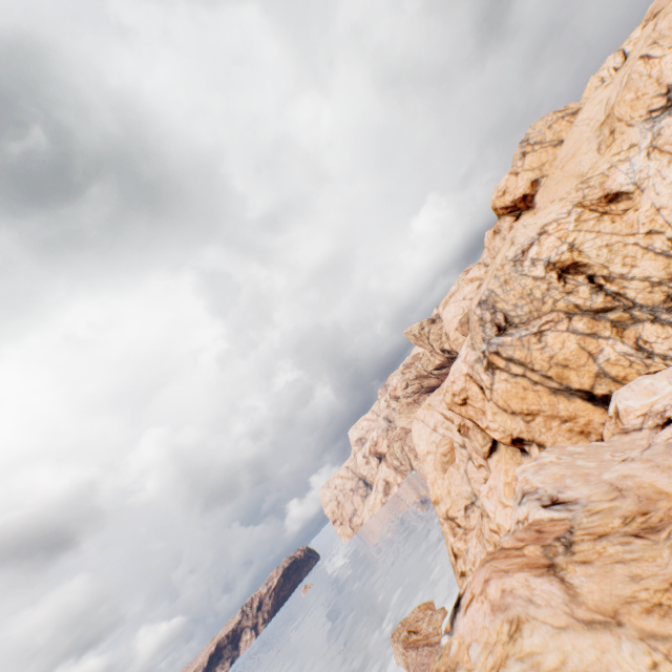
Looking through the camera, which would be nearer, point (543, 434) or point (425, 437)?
point (543, 434)

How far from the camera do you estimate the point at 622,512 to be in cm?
1038

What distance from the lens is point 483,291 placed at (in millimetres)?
29797

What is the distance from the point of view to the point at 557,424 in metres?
26.5

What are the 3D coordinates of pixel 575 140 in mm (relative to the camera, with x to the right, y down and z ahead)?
(23006, -18777, 32219)

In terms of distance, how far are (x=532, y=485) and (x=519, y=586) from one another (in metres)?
6.22

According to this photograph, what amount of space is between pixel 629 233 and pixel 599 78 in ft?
135

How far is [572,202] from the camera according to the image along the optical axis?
25.9m

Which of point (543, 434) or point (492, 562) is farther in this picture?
point (543, 434)

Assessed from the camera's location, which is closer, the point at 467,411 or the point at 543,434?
the point at 543,434

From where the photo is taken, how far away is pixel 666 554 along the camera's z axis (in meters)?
8.25

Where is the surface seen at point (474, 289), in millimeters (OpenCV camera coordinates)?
(22884, -7744, 55688)

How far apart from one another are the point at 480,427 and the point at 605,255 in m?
20.2

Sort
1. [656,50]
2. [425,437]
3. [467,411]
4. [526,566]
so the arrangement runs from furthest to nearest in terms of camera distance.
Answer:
[425,437] > [467,411] > [656,50] > [526,566]

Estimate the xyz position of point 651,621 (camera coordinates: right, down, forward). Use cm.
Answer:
(663, 599, 706)

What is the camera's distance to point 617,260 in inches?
901

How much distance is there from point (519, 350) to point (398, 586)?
61096mm

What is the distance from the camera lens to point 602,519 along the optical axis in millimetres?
10586

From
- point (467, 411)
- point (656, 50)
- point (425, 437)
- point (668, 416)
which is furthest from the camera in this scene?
point (425, 437)

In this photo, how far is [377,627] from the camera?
58344mm

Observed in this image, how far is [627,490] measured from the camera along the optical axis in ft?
36.2

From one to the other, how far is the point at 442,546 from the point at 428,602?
14144mm

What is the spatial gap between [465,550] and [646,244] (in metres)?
42.5
